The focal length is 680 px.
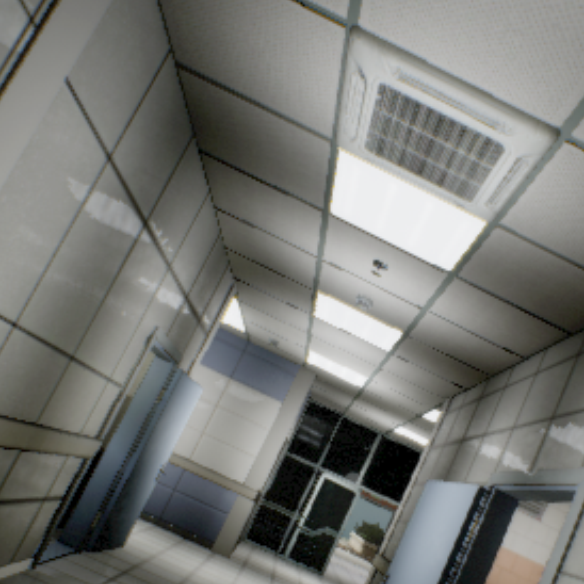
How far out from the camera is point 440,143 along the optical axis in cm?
340

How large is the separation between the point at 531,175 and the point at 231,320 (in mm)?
7495

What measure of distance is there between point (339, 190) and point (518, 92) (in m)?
1.80

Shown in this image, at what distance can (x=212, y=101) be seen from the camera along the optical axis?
435cm

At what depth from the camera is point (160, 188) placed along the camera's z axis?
4799 millimetres

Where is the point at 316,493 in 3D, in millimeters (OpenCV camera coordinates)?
(519, 4173, 13588)

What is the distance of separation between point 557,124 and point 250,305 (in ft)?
20.8

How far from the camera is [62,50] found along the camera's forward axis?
306 cm

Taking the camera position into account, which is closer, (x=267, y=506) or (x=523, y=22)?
(x=523, y=22)

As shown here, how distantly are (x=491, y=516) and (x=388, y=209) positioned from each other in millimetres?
2348

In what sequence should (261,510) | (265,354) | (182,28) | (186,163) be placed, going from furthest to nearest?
(261,510)
(265,354)
(186,163)
(182,28)

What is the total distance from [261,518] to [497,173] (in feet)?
38.9

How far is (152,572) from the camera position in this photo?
7.16 metres

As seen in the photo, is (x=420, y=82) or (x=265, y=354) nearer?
(x=420, y=82)

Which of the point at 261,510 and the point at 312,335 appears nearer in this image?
the point at 312,335

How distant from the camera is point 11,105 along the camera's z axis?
2.89 m

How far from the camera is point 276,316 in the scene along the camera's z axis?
8810mm

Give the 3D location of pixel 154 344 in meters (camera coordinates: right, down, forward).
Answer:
(-1.17, 0.50, 6.15)

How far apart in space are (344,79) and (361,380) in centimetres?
710

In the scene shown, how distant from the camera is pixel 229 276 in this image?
310 inches

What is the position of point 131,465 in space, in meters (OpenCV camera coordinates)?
(-1.59, 1.79, 6.93)

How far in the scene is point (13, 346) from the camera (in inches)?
147

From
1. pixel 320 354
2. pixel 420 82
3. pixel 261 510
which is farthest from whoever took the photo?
pixel 261 510
